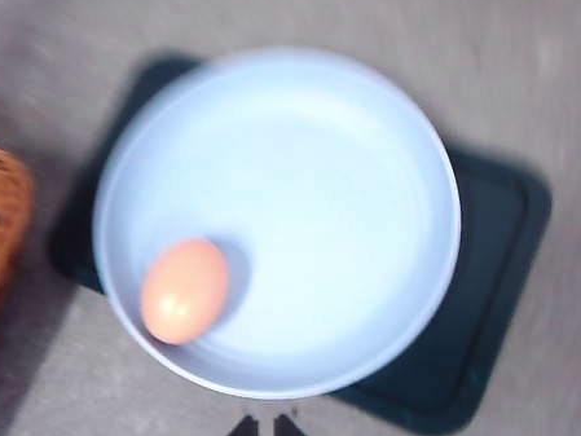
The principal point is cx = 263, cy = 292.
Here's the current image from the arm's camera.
Prompt: in camera coordinates (x right, y up, z forward), what is the position of the egg? use centimetres.
Response: (-4.1, 0.1, 30.2)

